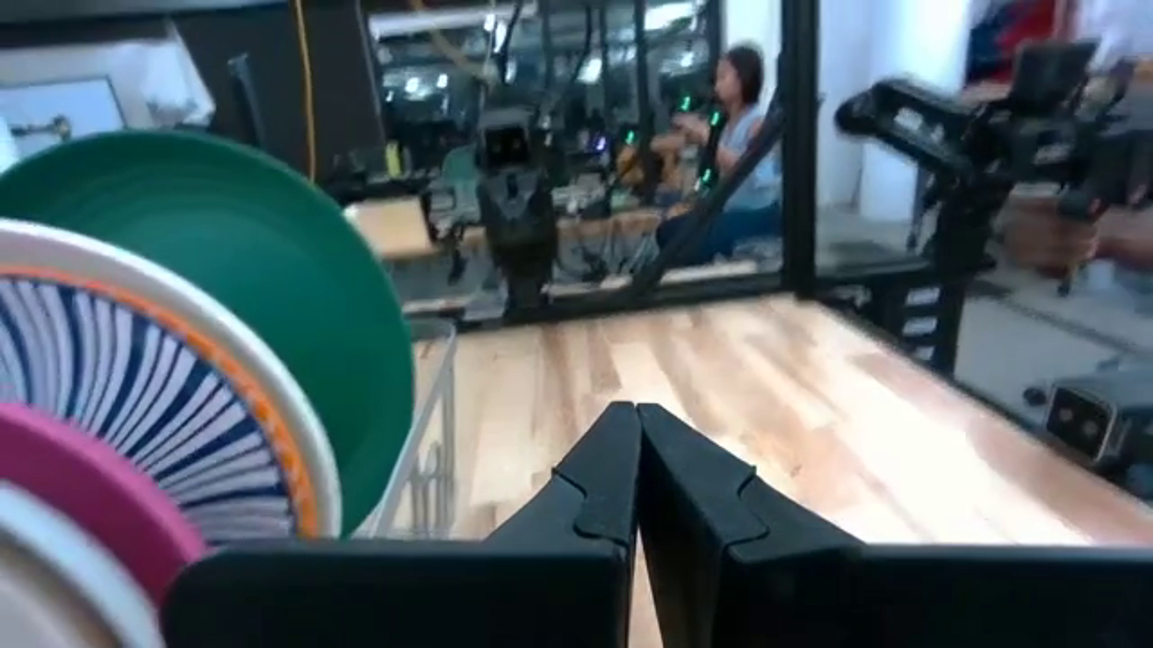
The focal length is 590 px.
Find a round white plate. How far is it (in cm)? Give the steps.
Pixel: (38, 530)
Edges: (65, 581), (100, 545)
Apparent size = sqrt((100 - 65)**2 + (581 - 545)**2) = 50 px
Physical size ~ 1.7 cm
Distance from the camera = focal length * physical size / apparent size = 590 * 1.7 / 50 = 20.1 cm
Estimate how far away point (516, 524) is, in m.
0.062
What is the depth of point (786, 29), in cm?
79.2
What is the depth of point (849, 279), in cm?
87.6
